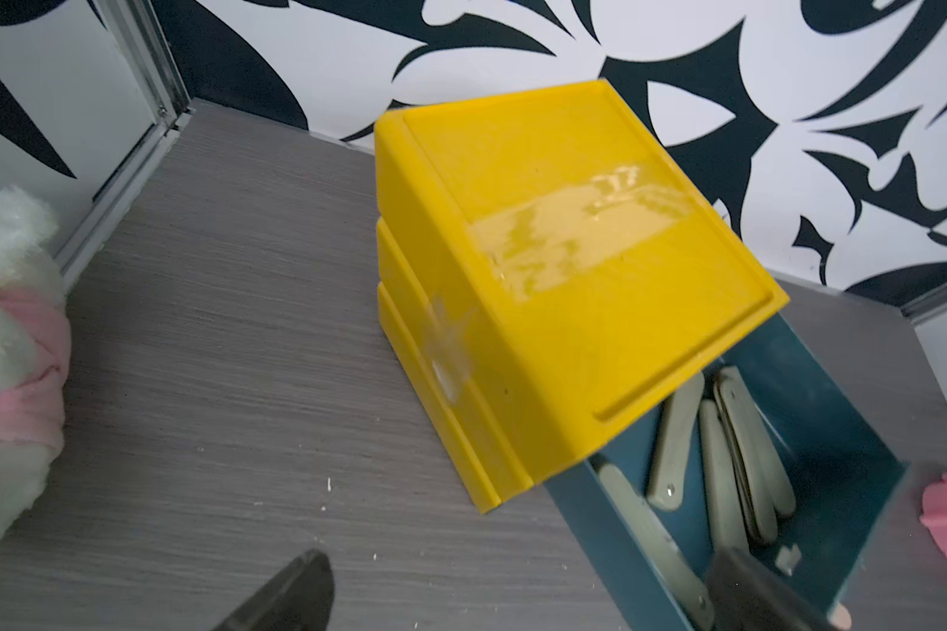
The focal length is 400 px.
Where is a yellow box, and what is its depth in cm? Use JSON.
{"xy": [569, 281], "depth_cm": 20.7}
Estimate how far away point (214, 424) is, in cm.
33.5
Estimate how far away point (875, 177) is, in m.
0.537
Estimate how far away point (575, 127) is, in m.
0.263
